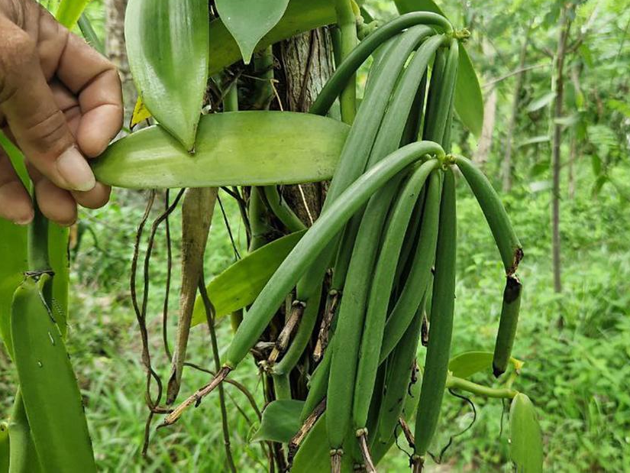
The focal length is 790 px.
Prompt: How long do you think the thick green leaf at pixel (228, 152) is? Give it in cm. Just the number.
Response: 12

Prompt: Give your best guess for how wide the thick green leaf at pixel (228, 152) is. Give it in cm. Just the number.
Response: 3

